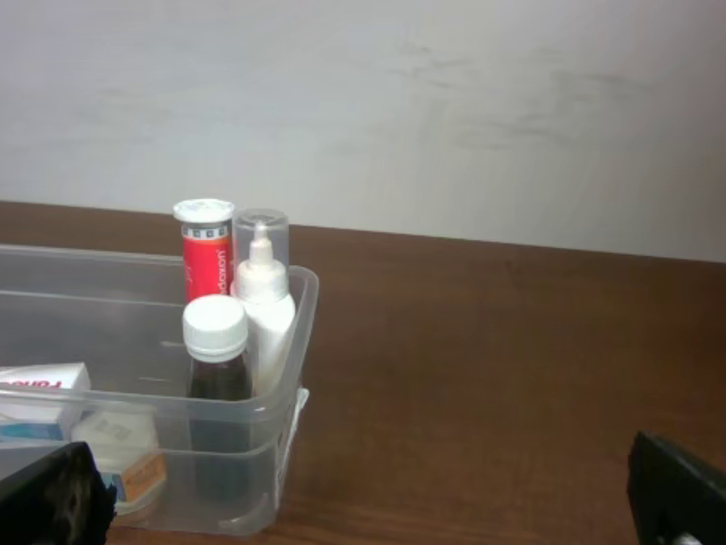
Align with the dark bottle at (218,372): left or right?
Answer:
left
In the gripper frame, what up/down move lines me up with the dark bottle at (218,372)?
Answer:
7.4 centimeters down
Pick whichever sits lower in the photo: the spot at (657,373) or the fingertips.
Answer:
the fingertips
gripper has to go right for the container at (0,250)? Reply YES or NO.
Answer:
NO
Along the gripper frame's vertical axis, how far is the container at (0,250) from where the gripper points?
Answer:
4.8 centimeters down
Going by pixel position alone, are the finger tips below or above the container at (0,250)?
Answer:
below
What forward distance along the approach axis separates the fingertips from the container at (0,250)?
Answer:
23.7 centimeters
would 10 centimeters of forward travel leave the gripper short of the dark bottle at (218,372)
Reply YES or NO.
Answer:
YES
